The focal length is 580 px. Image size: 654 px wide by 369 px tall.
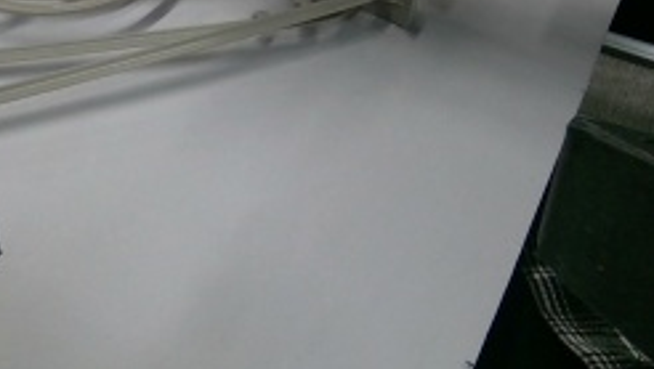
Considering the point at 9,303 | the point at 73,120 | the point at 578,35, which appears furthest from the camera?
the point at 578,35

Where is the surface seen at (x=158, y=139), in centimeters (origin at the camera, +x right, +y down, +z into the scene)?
(-8.4, -2.3, 27.9)

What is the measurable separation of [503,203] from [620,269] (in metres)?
0.21

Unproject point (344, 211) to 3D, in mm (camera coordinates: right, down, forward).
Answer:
(7, 12, 269)

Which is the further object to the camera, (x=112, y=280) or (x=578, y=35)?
(x=578, y=35)

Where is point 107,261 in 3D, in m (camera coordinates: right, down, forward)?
(-0.091, 0.032, 0.228)

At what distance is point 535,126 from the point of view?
0.33 metres

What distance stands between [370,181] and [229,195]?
0.07 meters

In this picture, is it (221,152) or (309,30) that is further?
(309,30)

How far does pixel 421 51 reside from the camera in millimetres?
361

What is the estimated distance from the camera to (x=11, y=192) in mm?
242

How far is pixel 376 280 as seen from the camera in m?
0.25

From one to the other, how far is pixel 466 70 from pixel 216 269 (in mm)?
201

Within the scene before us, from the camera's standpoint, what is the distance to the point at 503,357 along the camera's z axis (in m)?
0.32

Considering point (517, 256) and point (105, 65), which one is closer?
point (517, 256)

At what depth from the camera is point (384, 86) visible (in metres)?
0.33

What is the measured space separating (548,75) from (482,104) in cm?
5.5

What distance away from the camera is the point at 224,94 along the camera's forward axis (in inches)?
12.17

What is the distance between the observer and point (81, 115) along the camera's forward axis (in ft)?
0.92

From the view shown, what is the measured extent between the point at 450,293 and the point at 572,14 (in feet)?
0.83

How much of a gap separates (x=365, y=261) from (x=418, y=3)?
216 millimetres

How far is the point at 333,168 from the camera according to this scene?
0.29 m

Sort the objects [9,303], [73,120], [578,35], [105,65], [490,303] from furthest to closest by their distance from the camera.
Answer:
[578,35]
[105,65]
[73,120]
[490,303]
[9,303]
